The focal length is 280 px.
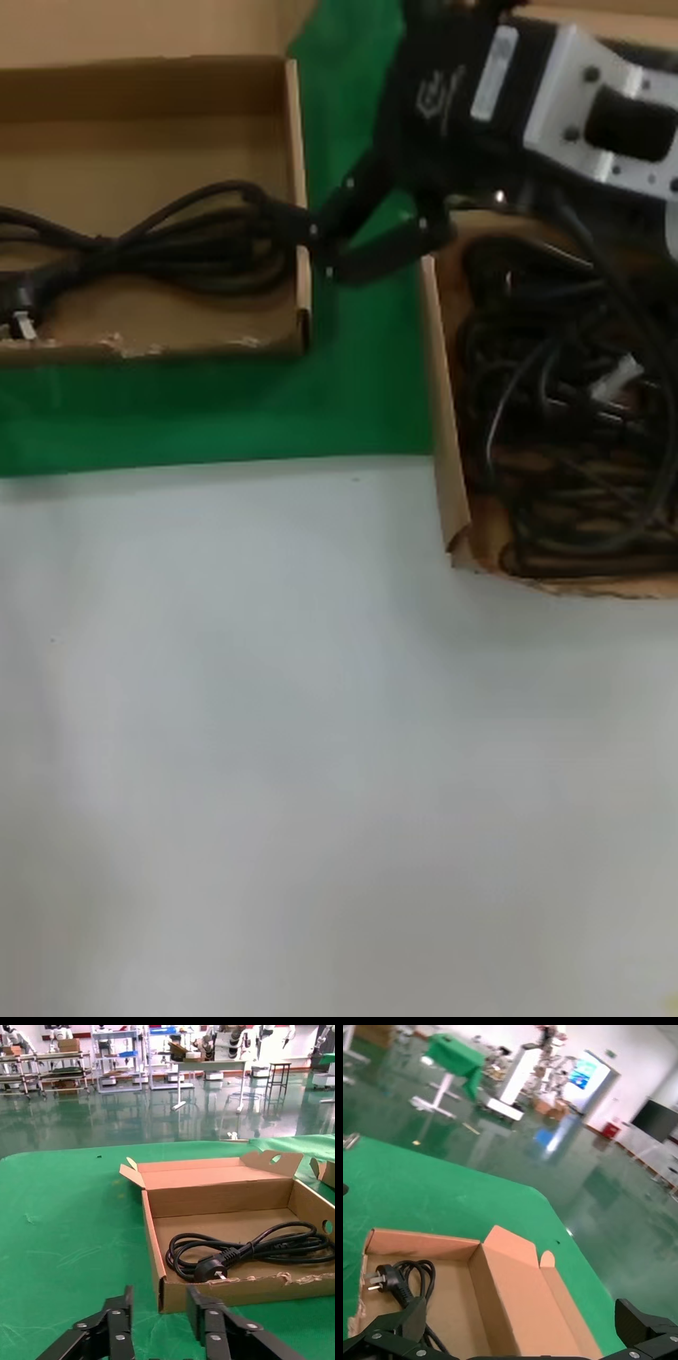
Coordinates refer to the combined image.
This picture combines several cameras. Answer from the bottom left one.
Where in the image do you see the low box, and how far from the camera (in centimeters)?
(257, 1291), 28.8 centimeters

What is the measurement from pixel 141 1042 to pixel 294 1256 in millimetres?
4801

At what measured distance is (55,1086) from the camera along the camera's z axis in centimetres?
475.0

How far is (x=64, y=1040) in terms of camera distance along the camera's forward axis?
4.310 m

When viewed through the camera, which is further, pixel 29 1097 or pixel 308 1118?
pixel 29 1097

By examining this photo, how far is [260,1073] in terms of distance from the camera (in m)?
5.023

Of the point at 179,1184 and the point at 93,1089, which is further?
the point at 93,1089

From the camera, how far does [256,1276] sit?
33.7cm

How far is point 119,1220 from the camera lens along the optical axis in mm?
453

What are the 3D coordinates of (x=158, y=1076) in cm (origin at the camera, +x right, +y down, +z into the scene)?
(-16.3, -210.4, 494.1)

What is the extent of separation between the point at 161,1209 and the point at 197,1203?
0.059 meters

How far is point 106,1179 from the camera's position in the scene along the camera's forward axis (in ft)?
1.916

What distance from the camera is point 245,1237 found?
0.409 m

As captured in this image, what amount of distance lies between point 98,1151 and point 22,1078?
474.6 centimetres

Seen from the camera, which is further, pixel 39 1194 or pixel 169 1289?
pixel 39 1194

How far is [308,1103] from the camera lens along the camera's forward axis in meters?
3.910

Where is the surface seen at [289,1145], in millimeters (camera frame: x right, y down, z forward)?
(315, -121, 736)

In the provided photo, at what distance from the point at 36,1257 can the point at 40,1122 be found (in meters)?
3.590
